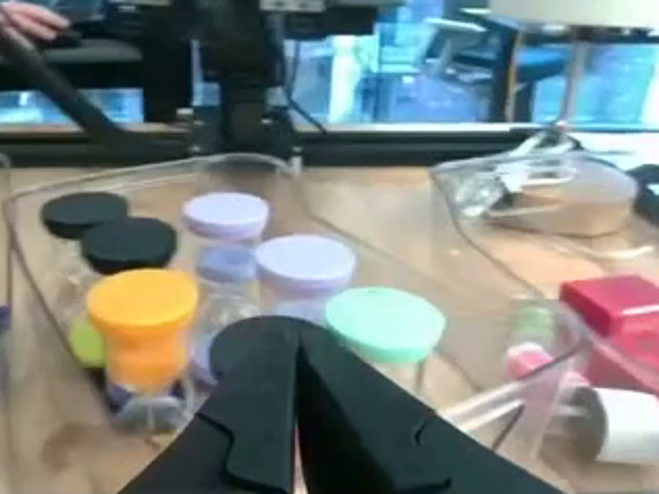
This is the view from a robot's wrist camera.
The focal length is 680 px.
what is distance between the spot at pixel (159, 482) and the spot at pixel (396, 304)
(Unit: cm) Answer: 21.5cm
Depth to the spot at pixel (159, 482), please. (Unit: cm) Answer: 5.9cm
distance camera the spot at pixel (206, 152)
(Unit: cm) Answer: 71.6cm
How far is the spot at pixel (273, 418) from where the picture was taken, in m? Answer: 0.073m
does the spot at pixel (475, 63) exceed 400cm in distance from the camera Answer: nope
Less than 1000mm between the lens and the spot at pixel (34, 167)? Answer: yep
